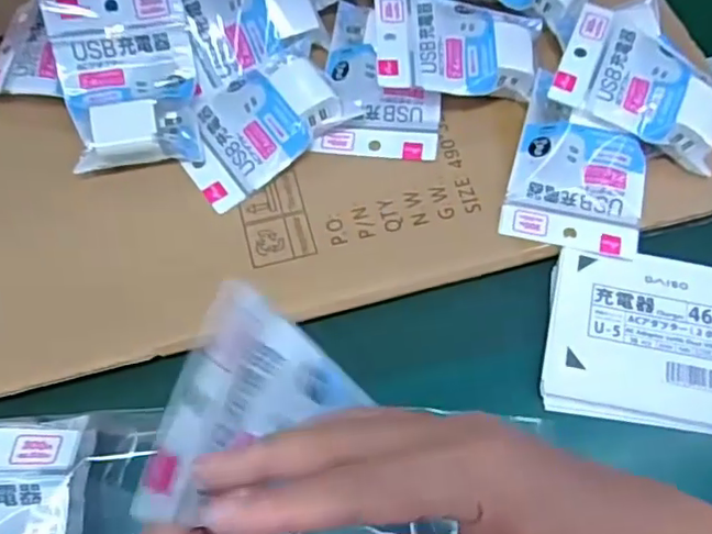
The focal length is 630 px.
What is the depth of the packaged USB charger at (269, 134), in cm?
47.1
